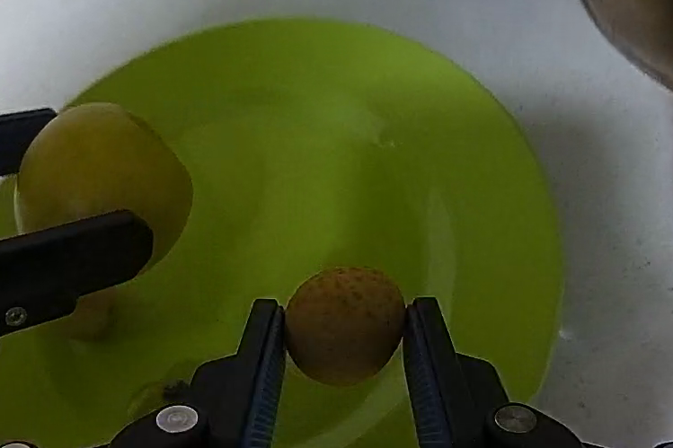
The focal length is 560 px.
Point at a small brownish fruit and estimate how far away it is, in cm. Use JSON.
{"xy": [348, 315], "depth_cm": 11.2}
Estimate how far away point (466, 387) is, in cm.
8.8
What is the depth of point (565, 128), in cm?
21.0
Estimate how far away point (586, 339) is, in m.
0.160
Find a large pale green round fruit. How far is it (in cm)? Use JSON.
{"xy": [93, 161], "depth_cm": 12.8}
